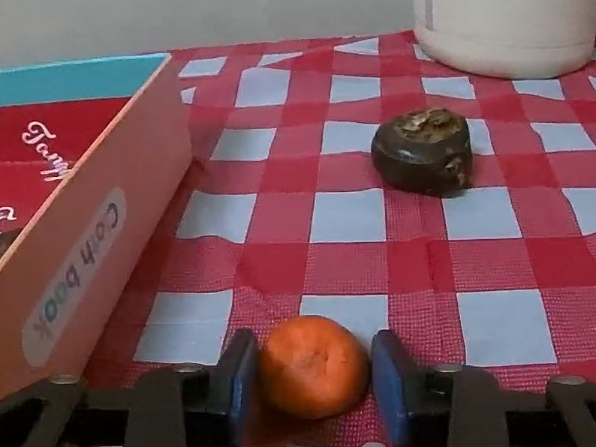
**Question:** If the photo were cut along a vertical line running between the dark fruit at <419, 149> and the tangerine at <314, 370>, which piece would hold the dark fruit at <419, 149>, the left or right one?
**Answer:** Right.

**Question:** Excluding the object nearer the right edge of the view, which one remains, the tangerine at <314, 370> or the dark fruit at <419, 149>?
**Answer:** The tangerine.

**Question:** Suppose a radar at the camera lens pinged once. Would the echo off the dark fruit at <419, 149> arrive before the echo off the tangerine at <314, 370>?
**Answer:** No.

